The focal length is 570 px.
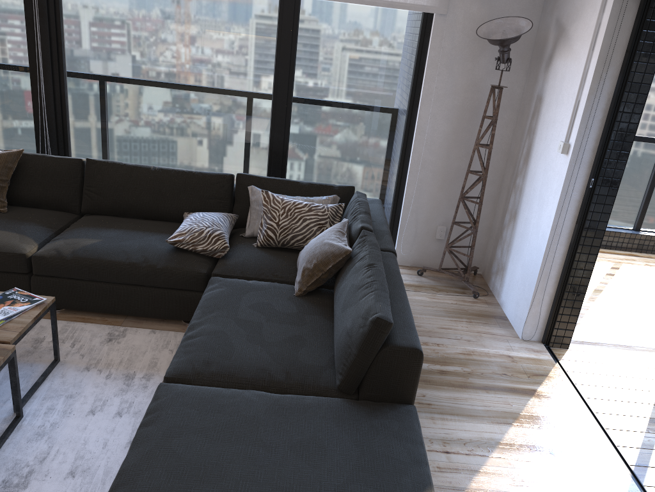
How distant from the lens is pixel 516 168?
3.86 m

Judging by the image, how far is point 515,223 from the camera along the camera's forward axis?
3781 mm

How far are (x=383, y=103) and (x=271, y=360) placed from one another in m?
2.34

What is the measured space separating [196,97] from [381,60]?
4.31ft

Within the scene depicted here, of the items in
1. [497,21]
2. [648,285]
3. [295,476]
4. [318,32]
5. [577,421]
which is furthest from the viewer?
[648,285]

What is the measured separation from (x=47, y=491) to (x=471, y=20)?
3.51 meters

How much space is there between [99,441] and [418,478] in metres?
1.31

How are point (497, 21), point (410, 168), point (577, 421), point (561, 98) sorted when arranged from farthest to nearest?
point (410, 168), point (497, 21), point (561, 98), point (577, 421)

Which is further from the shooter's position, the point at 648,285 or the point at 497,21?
the point at 648,285

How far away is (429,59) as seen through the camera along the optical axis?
3810mm

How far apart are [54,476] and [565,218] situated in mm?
2784

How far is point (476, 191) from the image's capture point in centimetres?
415

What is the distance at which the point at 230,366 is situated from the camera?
2.25 metres

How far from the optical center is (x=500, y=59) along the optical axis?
11.7ft

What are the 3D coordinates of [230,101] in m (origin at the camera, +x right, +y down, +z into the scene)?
(-0.68, -1.08, 4.00)

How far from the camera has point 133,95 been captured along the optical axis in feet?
13.1

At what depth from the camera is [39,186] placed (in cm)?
362

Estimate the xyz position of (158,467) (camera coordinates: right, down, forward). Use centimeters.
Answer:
(-51, 64, 171)

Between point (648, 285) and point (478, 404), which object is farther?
point (648, 285)

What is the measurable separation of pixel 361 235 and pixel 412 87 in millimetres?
1543

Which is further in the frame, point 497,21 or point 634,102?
point 497,21

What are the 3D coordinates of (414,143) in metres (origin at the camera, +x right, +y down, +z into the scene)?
(0.61, -0.79, 4.02)

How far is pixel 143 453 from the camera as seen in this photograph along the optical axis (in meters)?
1.78
